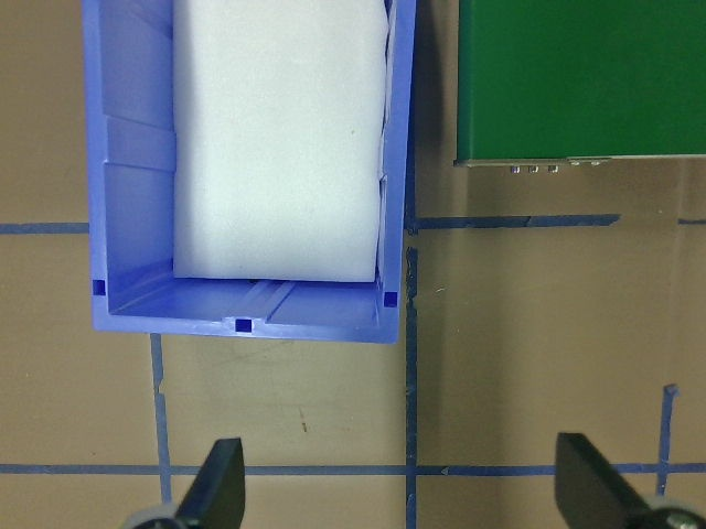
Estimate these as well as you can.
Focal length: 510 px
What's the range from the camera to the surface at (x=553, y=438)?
Roughly 0.476 meters
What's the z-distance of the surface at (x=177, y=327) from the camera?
Roughly 0.335 meters
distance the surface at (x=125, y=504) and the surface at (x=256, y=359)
Roughly 0.204 meters
